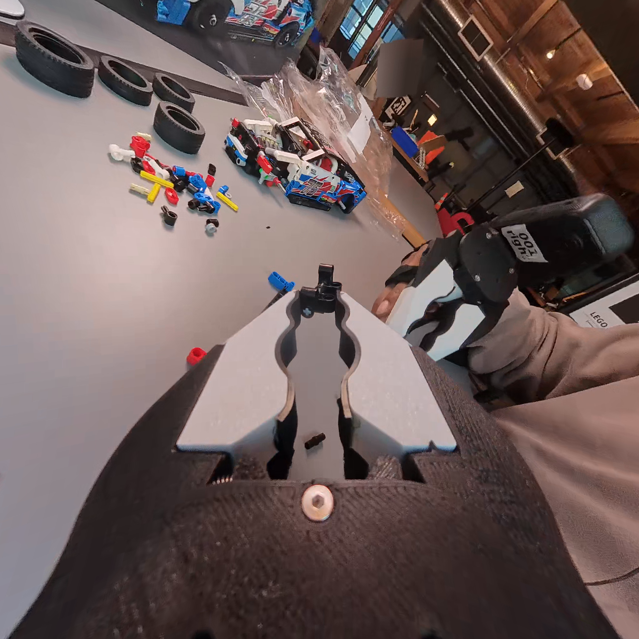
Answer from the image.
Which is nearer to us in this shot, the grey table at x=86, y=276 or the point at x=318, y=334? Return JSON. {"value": "grey table at x=86, y=276"}
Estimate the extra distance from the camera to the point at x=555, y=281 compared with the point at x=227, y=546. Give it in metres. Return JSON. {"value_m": 3.761}
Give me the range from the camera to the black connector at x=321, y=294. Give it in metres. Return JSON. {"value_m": 0.150}
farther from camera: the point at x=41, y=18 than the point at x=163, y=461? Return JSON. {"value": true}
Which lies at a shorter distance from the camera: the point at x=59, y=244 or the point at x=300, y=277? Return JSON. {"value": "point at x=59, y=244"}
